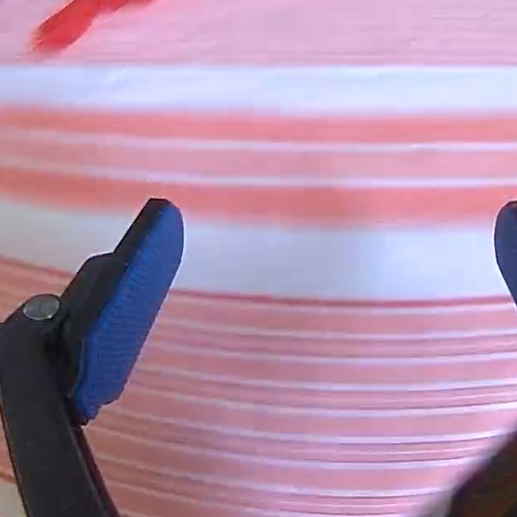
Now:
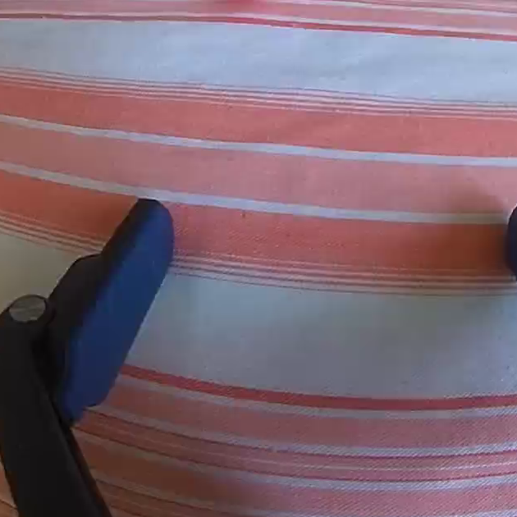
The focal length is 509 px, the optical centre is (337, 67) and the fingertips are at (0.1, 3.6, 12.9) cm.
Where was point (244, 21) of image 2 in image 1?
[46, 65]
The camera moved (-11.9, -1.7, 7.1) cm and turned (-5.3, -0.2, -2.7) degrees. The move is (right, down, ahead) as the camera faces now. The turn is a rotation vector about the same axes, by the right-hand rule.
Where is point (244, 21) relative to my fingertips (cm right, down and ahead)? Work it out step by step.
Same point in image 1: (46, 65)
Lens distortion: too large to triangulate
Estimated depth ≈ 16.9 cm
Right of the camera = (x - centre x) × depth / focal length = (244 - 337) × 16.9 / 509 = -3.1 cm
Down from the camera = (y - centre y) × depth / focal length = (21 - 67) × 16.9 / 509 = -1.5 cm
From the fingertips = (right, down, depth) - fingertips = (-3.1, -1.5, 16.9) - (0.1, 3.6, 12.9) = (-3.2, -5.1, 4.0) cm
Is that point where the fingertips would close? no
